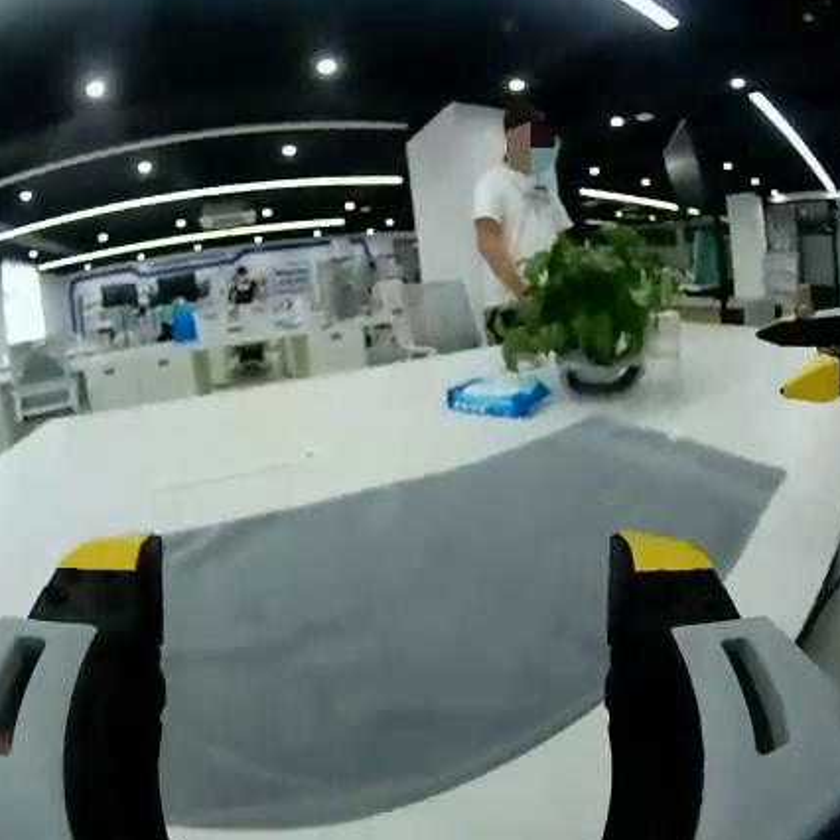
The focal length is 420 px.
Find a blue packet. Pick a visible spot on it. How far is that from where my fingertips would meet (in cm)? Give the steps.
Where the fingertips would meet: pixel (368, 525), depth ≈ 12.4 cm
Blue packet: pixel (503, 397), depth ≈ 67.8 cm
Ahead = object depth − fingertip depth = 67.8 − 12.4 = 55.4 cm
Right of the fingertips ≈ 21.5 cm
Down from the fingertips ≈ 0.5 cm
Straight-line distance = √(ahead² + right² + down²) = √(55.4² + 21.5² + 0.5²) = 59.4 cm
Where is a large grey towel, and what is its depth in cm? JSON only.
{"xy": [381, 643], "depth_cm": 23.6}
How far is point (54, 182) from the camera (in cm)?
328.3
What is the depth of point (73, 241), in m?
5.01
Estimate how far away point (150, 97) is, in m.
2.57
